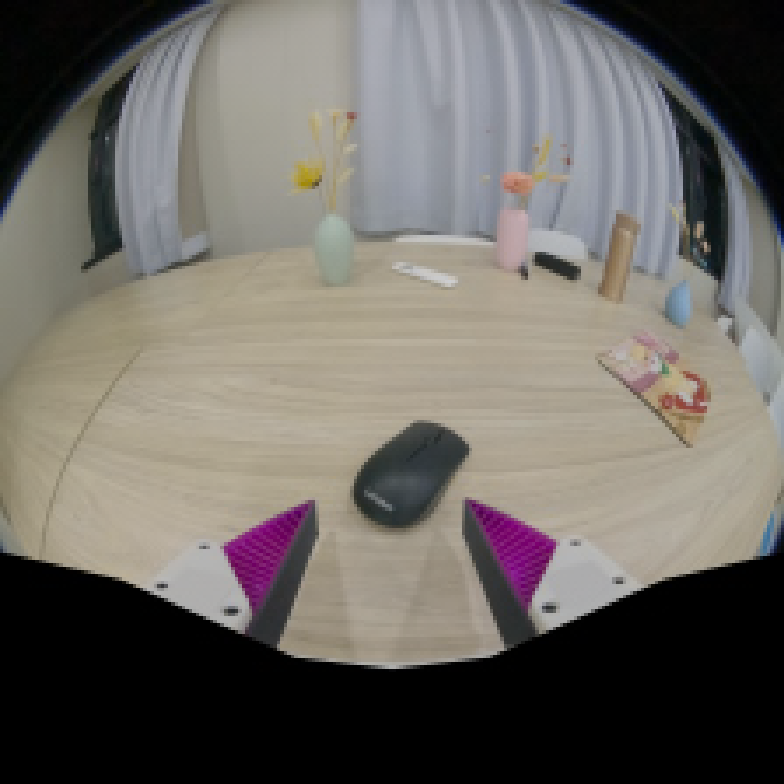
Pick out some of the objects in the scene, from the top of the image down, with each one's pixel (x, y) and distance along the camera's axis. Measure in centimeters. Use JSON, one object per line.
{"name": "yellow flower", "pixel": [306, 173], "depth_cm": 38.4}
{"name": "pink flower", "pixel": [523, 183], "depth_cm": 45.1}
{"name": "pink vase", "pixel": [512, 225], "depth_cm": 53.9}
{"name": "brown bottle", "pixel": [624, 232], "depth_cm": 43.2}
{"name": "green vase", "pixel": [334, 243], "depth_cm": 46.8}
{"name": "white chair", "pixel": [568, 246], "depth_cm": 107.0}
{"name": "black case", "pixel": [547, 260], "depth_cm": 64.1}
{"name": "white remote control", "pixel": [425, 274], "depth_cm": 55.0}
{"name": "black computer mouse", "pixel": [404, 481], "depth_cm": 20.9}

